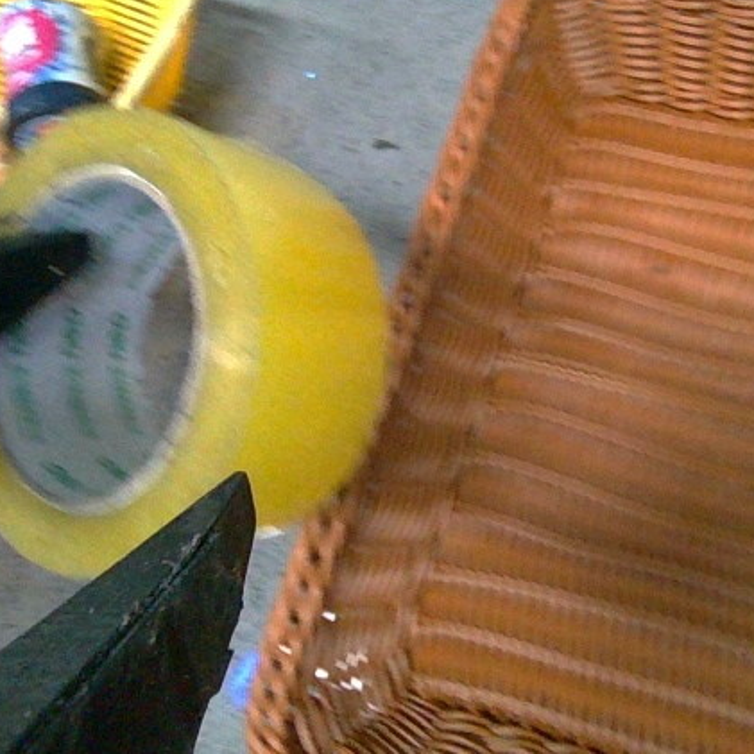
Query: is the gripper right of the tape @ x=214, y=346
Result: Yep
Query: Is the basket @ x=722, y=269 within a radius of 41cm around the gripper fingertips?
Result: Yep
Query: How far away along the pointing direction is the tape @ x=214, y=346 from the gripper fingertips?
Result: 2.4in
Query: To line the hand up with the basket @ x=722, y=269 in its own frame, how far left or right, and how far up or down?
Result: Right 3.9in, then down 2.4in
